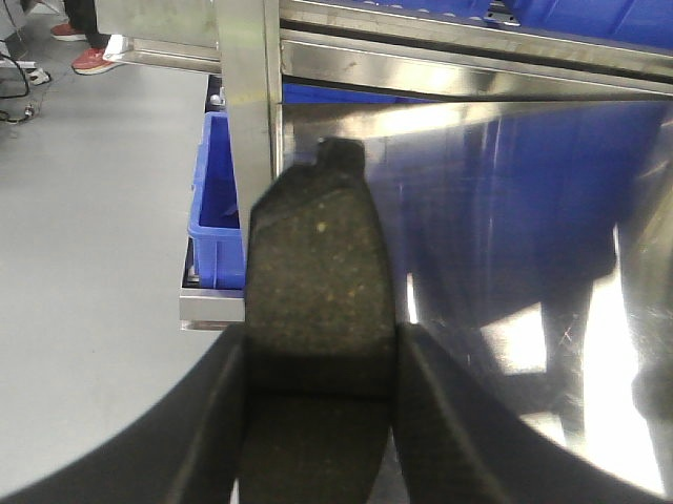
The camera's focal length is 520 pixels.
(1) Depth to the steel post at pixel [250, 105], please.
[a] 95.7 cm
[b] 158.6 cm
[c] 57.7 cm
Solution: c
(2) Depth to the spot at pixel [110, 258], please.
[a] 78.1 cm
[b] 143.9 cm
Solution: b
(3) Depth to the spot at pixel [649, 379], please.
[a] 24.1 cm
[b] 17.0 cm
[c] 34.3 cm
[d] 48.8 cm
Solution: c
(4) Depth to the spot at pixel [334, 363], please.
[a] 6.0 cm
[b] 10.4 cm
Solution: b
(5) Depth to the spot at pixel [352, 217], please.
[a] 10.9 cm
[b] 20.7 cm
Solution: a
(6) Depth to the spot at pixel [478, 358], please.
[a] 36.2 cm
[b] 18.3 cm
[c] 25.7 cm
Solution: a
